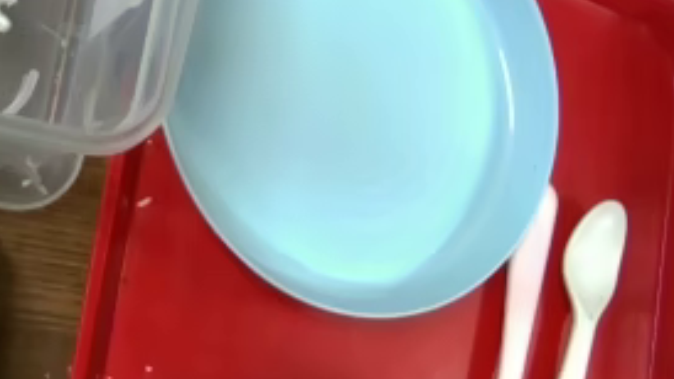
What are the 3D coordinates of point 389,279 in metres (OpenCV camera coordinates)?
(0.020, 0.037, 0.333)

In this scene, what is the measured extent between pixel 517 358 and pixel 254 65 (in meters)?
0.167

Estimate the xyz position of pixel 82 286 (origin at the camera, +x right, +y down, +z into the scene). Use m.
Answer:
(-0.091, 0.035, 0.275)

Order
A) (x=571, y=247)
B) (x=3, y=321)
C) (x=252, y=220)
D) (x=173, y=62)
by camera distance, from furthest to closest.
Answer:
1. (x=571, y=247)
2. (x=252, y=220)
3. (x=3, y=321)
4. (x=173, y=62)

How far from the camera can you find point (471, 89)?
0.368 metres

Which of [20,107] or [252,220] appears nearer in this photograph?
[20,107]

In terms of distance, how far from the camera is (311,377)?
314mm

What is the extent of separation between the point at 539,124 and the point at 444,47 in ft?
0.173

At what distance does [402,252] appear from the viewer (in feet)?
1.114

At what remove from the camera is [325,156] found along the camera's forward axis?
0.328 metres

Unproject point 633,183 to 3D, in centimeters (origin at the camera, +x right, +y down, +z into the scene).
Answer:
(14.1, -0.2, 41.8)

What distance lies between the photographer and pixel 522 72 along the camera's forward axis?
370 mm

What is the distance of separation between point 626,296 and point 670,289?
2.7 centimetres

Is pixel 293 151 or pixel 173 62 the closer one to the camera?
pixel 173 62

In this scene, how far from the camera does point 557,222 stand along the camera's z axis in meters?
0.389

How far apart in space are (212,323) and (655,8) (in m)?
0.276

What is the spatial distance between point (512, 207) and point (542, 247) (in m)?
0.028

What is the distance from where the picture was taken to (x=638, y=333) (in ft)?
1.339

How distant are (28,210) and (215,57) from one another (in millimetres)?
93

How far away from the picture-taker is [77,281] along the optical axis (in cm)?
27.5

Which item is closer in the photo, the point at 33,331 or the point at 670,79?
the point at 33,331

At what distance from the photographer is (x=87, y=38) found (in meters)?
0.267

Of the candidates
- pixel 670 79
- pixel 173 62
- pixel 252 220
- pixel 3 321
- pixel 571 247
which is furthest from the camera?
pixel 670 79
